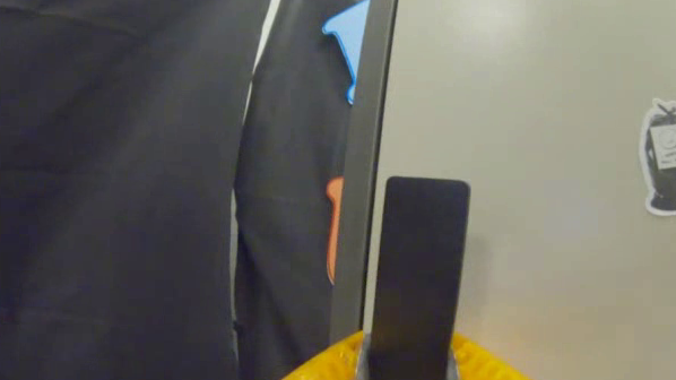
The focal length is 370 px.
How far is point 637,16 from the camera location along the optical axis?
9.9 centimetres

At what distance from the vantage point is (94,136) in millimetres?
548

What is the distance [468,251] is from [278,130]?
21.84 inches

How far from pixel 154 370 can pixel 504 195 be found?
62.3cm

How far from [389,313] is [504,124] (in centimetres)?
9.4

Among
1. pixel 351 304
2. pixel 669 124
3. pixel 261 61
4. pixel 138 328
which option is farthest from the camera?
pixel 261 61

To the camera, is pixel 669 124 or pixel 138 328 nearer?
pixel 669 124

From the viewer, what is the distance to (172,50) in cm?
53.9

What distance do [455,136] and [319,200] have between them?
463 mm

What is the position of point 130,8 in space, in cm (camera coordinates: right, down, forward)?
(-37.0, -34.2, 46.8)

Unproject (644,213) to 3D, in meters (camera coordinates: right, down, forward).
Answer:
(0.113, 0.009, 0.099)

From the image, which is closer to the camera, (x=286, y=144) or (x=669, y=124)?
(x=669, y=124)

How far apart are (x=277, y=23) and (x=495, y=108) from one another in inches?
26.18

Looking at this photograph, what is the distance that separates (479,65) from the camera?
0.454ft

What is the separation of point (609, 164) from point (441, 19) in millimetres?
106

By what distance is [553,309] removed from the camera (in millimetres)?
116

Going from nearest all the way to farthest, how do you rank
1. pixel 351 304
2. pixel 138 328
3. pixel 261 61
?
pixel 351 304 → pixel 138 328 → pixel 261 61

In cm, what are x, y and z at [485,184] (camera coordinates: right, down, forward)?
(5.8, -0.2, 13.5)

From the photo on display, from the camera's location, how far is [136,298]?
0.499 m

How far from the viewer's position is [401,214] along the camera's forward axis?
116 mm

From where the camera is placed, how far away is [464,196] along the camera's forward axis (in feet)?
0.353

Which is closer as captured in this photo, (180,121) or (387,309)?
(387,309)

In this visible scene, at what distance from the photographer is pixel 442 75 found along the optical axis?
5.79 inches
